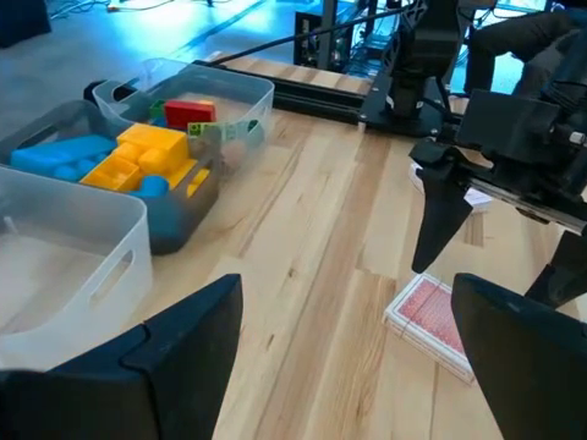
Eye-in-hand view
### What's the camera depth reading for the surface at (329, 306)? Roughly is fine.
36 centimetres

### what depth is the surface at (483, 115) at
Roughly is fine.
22 centimetres

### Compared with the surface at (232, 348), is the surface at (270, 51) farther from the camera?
Yes

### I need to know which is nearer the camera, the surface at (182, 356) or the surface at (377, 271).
The surface at (182, 356)

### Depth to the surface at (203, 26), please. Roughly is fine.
355 centimetres

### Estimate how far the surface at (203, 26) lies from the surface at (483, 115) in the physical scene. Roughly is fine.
382 centimetres

